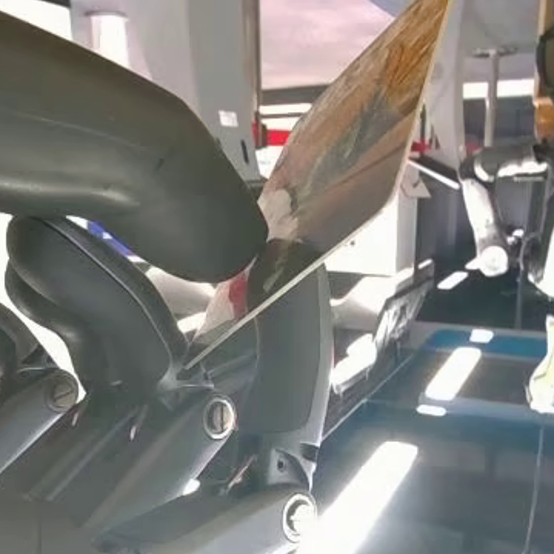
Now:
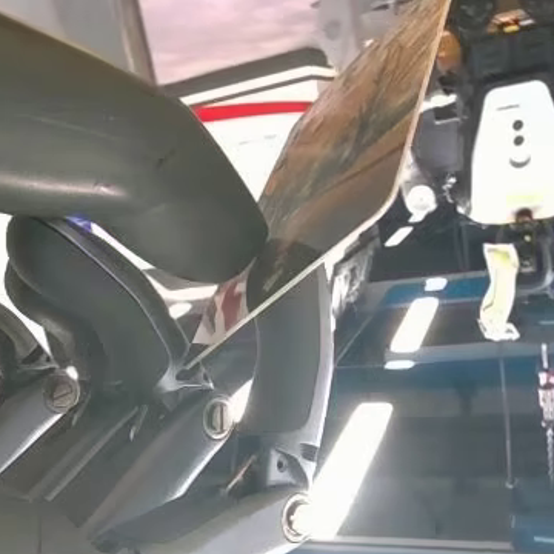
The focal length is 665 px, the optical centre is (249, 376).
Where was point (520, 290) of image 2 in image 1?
out of view
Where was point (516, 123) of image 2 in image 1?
out of view
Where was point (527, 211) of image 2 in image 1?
out of view
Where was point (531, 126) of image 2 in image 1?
out of view
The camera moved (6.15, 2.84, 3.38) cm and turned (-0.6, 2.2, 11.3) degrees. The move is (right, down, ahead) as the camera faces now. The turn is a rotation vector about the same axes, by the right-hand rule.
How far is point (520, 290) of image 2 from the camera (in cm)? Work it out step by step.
In image 1: out of view, so can't triangulate
Depth: about 203.4 cm
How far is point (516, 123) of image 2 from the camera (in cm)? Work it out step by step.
In image 1: out of view, so can't triangulate
Depth: about 175.7 cm
